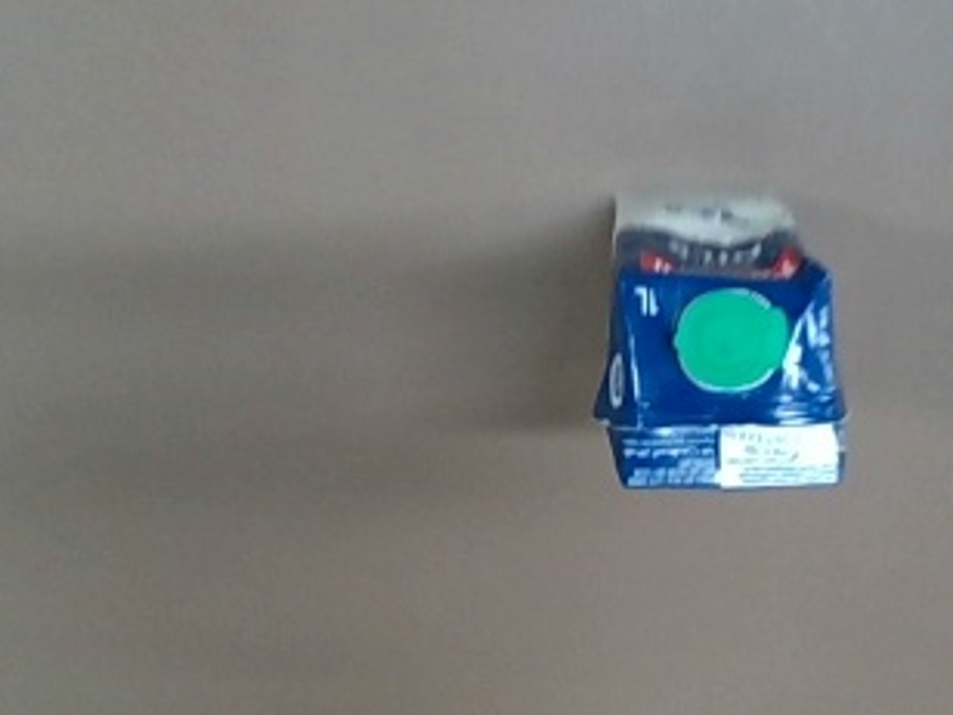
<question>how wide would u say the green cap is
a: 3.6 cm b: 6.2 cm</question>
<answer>a: 3.6 cm</answer>
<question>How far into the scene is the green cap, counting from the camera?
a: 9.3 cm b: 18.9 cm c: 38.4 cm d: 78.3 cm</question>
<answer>c: 38.4 cm</answer>
